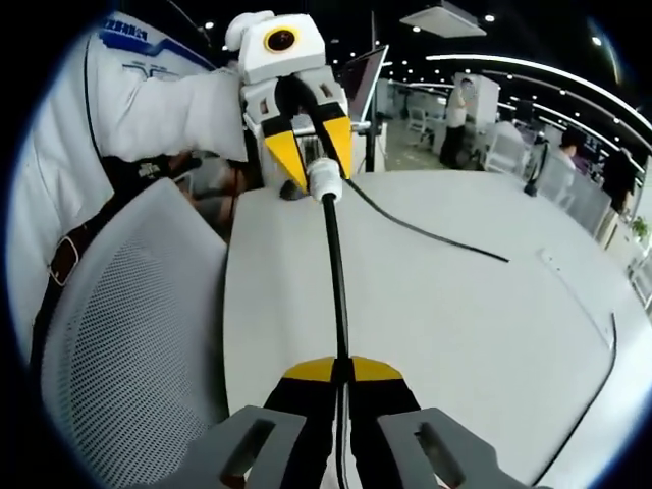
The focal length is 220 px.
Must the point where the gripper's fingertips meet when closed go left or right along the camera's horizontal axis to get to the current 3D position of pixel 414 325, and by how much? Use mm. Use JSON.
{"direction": "right", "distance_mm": 86}

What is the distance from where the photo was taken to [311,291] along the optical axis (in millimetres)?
268

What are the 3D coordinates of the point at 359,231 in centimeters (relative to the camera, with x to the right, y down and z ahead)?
(4.2, -3.7, 36.6)

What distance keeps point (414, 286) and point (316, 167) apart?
20.5 centimetres

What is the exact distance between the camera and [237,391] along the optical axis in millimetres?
166

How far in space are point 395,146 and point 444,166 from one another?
3.686ft

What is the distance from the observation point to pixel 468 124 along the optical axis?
243.2cm

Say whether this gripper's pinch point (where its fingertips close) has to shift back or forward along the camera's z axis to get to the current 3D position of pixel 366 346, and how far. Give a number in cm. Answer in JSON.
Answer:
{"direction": "forward", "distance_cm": 8.3}

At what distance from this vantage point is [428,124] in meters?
3.21

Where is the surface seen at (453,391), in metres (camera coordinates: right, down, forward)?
(0.119, 0.137, 0.159)

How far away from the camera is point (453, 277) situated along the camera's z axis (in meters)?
0.28

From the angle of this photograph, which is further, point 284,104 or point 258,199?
point 258,199

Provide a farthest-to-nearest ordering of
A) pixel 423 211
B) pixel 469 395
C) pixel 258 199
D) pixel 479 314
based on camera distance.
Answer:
pixel 258 199 → pixel 423 211 → pixel 479 314 → pixel 469 395

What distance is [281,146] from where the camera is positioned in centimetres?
13.8

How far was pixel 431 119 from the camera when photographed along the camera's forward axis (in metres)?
3.13

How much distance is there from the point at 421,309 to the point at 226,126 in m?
0.34

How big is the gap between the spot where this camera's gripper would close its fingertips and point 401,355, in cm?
10.7

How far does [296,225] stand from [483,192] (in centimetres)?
56.0

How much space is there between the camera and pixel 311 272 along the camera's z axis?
294mm

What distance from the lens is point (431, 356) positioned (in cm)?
19.4

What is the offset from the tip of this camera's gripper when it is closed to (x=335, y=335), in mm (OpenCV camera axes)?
(-2, 26, 94)

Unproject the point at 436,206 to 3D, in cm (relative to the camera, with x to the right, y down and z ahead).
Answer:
(22.9, -10.6, 43.9)

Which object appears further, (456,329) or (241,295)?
(241,295)

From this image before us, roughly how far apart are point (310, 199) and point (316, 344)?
1.088ft

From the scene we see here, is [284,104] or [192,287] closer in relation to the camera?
[284,104]

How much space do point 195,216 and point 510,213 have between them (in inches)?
28.39

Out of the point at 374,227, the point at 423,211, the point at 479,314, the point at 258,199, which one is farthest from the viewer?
the point at 258,199
